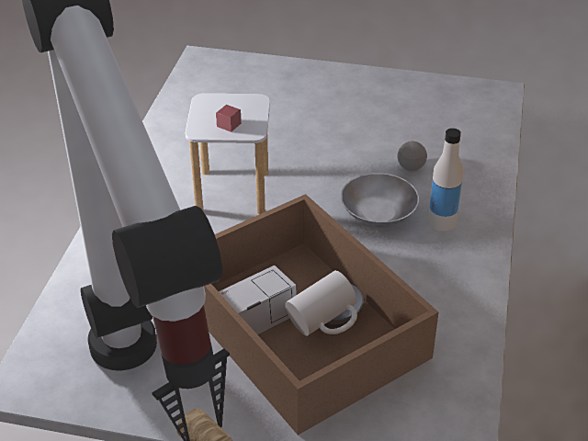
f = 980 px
Estimate the distance between the camera and the bowl near (379, 198). Give it in feet.
7.0 ft.

Estimate the distance between the camera and the cube near (228, 118). Give it in feet.
6.4 ft.

Estimate the distance between the camera and the bottle near (446, 185). Give it in feet.
6.5 ft.

Estimate the distance between the camera and the box near (262, 299). Give it in feet.
5.9 ft.

Estimate the distance between the camera and the spot at pixel (228, 122). Give it in feet.
6.4 ft.

Estimate the distance between the camera and the spot at pixel (312, 211). Give it in feet.
6.3 ft.

